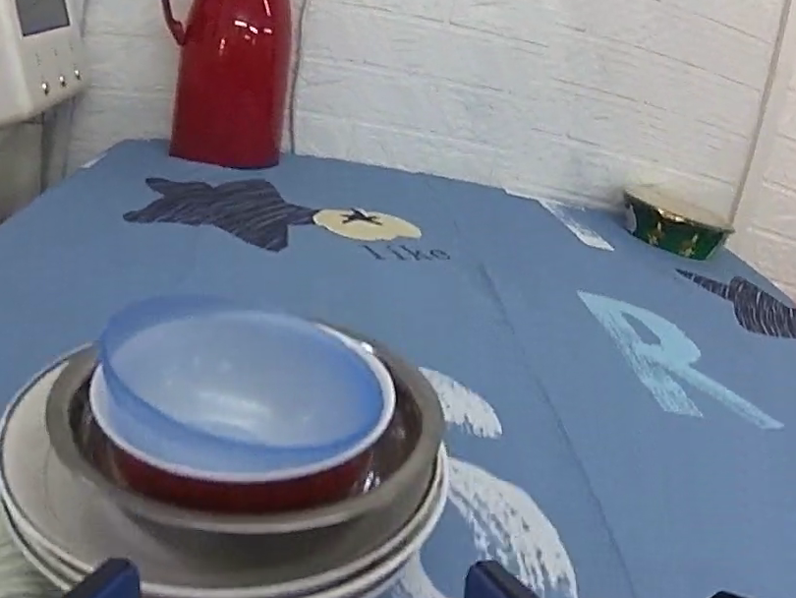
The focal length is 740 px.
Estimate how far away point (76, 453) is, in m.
0.239
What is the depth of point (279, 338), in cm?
29.6
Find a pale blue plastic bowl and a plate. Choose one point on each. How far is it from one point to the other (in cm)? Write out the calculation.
Pale blue plastic bowl: pixel (223, 391), depth ≈ 27.2 cm
Plate: pixel (70, 515), depth ≈ 24.8 cm
Gap in the image plane ≈ 6.9 cm
Depth gap = 27.2 − 24.8 = 2.4 cm
Distance = √(gap in the image plane² + depth gap²) = √(6.9² + 2.4²) = 7.3 cm
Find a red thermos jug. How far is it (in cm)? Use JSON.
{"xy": [234, 72], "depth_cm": 79.6}
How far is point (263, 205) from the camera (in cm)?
72.3
